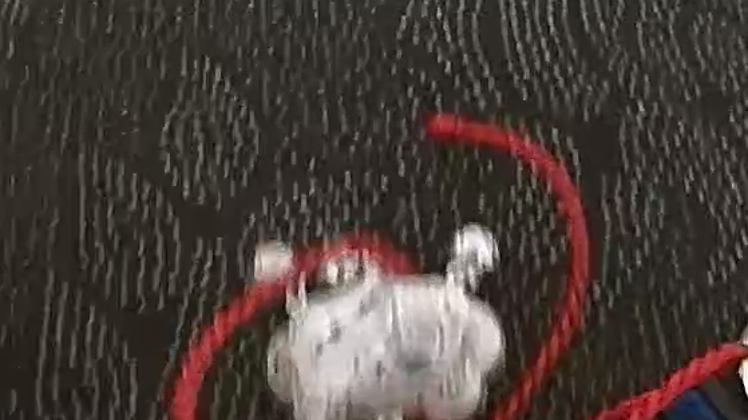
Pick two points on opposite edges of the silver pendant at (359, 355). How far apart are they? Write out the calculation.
Real size: about 3.4 cm
Edges: (266, 376), (502, 325)
Size in pixels = sqrt((502 - 266)^2 + (376 - 325)^2) = 241 px
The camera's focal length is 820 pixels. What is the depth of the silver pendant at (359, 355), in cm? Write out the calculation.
Distance from the camera = focal length * real size / size in pixels = 820 * 3.4 / 241 = 11.6 cm
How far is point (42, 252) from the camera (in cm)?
12.9
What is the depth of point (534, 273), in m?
0.126
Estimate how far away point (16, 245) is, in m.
0.130
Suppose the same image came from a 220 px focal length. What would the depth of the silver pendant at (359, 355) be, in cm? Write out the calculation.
Distance from the camera = focal length * real size / size in pixels = 220 * 3.4 / 241 = 3.1 cm
